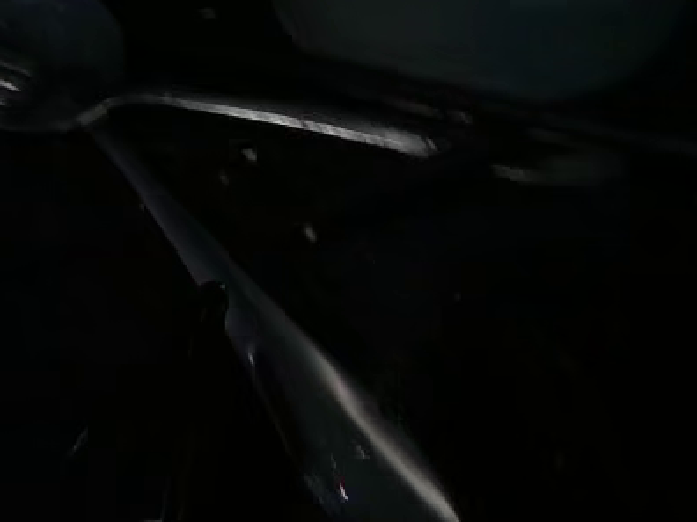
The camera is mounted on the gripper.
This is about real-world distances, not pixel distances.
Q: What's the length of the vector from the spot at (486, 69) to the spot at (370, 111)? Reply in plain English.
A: The spot at (486, 69) and the spot at (370, 111) sit about 2.3 cm from each other.
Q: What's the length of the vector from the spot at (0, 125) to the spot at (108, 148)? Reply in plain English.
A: The spot at (0, 125) and the spot at (108, 148) sit about 4.4 cm from each other.
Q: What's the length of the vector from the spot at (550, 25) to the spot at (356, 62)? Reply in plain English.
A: The spot at (550, 25) and the spot at (356, 62) sit about 3.8 cm from each other.
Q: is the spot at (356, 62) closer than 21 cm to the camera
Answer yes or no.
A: Yes.
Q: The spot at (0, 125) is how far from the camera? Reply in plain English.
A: The depth of the spot at (0, 125) is 16.3 cm.
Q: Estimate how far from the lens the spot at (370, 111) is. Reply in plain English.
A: The z-distance from the camera to the spot at (370, 111) is 13.4 cm.
